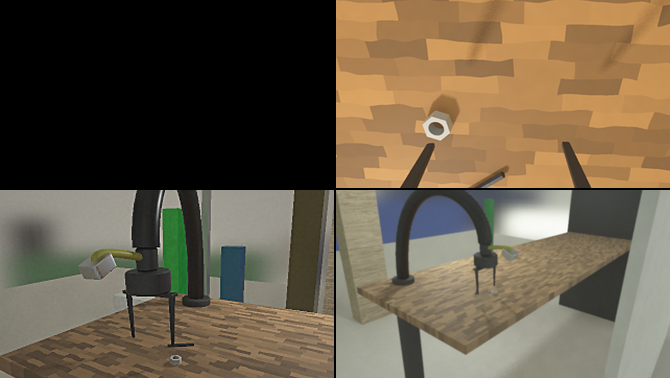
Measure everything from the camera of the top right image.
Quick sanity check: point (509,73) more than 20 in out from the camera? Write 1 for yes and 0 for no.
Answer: 0
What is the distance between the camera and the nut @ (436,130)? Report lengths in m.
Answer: I'd say 0.210 m.
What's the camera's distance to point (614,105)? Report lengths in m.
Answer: The depth is 0.195 m.
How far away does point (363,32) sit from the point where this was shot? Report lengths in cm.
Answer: 18.4 cm from the camera.
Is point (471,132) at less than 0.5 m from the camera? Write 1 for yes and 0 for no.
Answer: 1
